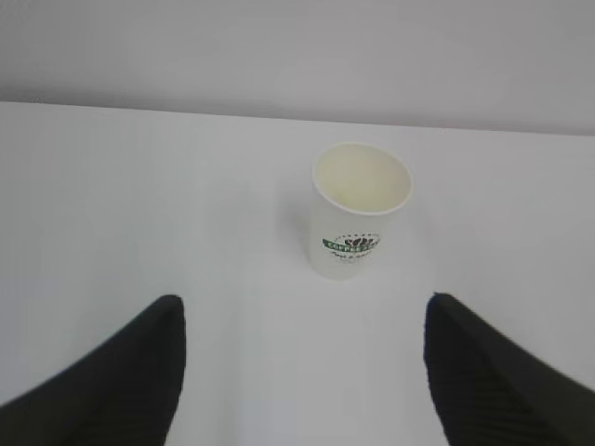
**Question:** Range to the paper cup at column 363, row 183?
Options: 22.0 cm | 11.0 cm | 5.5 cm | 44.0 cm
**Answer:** 44.0 cm

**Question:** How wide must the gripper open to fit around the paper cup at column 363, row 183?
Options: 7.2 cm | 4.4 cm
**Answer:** 7.2 cm

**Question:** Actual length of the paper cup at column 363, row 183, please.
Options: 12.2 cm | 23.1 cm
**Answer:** 12.2 cm

